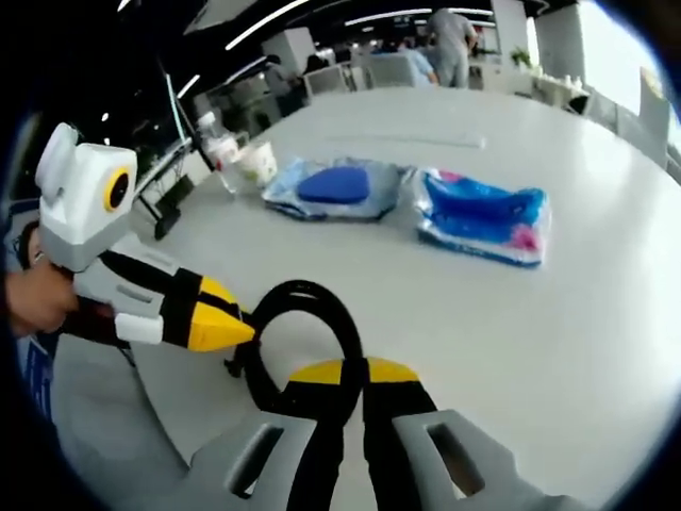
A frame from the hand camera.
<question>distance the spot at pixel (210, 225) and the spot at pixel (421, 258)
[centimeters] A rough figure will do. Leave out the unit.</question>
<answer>37</answer>
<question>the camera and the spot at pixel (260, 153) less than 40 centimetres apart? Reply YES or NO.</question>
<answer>YES</answer>
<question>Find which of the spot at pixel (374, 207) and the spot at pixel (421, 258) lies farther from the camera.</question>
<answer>spot at pixel (374, 207)</answer>
